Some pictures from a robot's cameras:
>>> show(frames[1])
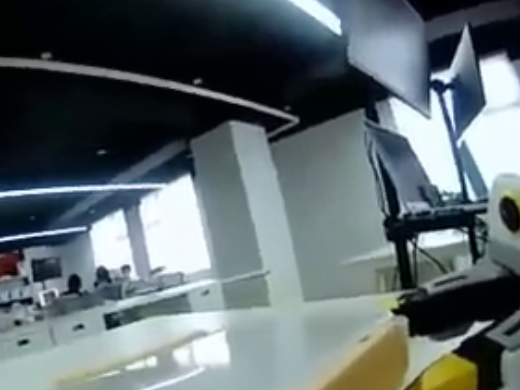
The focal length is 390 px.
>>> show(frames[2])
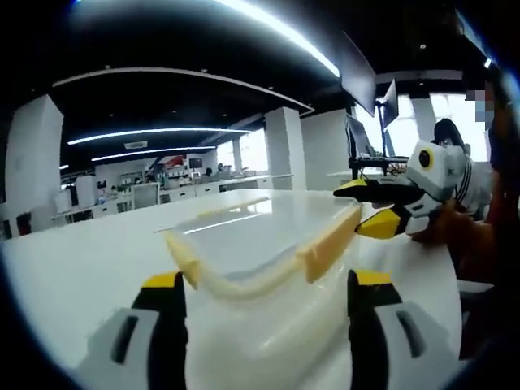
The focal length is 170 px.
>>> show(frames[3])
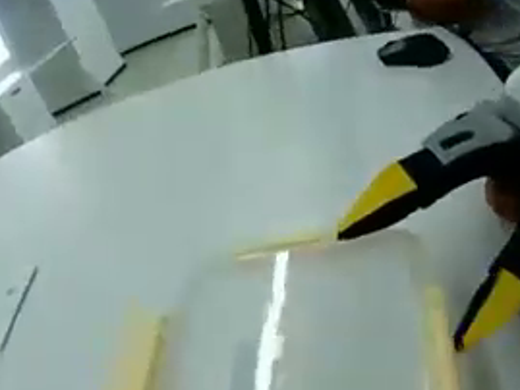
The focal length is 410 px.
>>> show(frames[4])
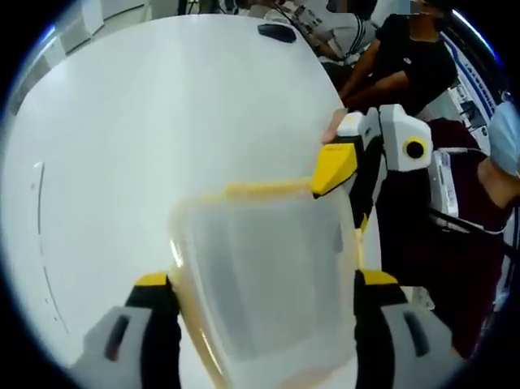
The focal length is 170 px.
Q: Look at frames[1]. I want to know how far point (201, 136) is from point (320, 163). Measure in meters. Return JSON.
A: {"answer_m": 1.65}
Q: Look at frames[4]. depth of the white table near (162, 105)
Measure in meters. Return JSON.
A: {"answer_m": 0.17}
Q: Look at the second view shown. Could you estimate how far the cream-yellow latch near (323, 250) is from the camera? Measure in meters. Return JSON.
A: {"answer_m": 0.10}
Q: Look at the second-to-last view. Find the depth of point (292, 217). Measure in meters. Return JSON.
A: {"answer_m": 0.34}
